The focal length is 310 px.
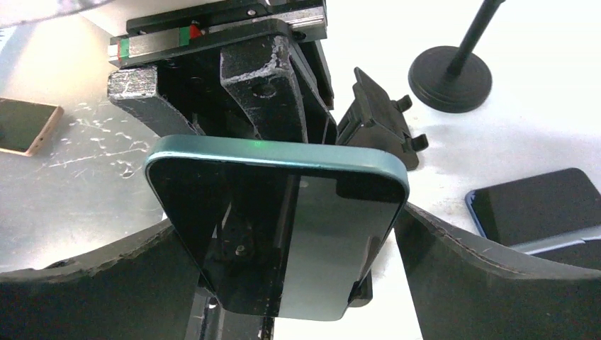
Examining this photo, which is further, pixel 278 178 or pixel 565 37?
pixel 565 37

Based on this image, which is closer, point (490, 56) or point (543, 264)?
point (543, 264)

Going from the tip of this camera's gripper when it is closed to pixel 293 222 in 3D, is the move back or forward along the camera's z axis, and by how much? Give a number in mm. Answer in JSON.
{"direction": "back", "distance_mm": 50}

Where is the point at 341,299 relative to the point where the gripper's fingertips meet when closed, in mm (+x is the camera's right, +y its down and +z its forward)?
(20, 46, 0)

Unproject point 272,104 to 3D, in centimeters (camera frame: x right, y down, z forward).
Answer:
(-1.0, -2.2, 10.4)

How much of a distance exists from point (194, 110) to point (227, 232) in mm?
48

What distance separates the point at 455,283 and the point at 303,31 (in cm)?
9.2

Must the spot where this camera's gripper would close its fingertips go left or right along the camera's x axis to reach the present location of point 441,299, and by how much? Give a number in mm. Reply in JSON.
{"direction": "right", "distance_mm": 46}

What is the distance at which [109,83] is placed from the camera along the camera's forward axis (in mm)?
103

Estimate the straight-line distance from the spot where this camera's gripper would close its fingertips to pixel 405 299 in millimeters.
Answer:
229

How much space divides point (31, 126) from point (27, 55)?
0.172 meters

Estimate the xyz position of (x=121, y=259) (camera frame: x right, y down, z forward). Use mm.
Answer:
(-48, 23, 80)

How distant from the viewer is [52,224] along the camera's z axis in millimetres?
359

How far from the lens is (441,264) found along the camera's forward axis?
0.097m

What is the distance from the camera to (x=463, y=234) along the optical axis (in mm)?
98

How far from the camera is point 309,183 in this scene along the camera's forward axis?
0.085 meters

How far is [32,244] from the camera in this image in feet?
1.150

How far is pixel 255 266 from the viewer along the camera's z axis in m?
0.127

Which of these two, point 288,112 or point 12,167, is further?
point 12,167

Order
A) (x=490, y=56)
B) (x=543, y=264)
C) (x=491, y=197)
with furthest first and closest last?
1. (x=490, y=56)
2. (x=491, y=197)
3. (x=543, y=264)

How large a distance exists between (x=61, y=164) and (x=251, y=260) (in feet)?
1.324

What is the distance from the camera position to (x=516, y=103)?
41.6cm

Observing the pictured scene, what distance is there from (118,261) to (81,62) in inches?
21.04

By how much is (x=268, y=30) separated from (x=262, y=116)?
0.029 m

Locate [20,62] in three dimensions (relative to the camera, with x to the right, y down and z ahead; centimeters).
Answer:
(-45.0, -17.1, 48.0)

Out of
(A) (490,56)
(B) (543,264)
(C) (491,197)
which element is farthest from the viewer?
(A) (490,56)

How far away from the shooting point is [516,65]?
445mm
